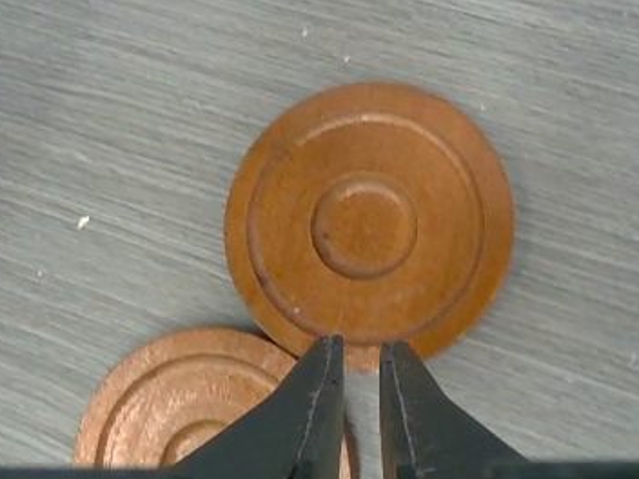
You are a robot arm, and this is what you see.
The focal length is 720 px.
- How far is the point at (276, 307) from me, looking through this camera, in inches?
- ~10.6 in.
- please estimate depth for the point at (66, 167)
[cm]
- ~30.7 cm.
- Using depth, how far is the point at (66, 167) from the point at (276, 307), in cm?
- ~11.2 cm.
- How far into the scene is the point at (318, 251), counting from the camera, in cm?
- ~27.2 cm.
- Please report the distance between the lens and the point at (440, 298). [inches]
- ~10.1 in.
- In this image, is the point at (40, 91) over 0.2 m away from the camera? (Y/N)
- Y.
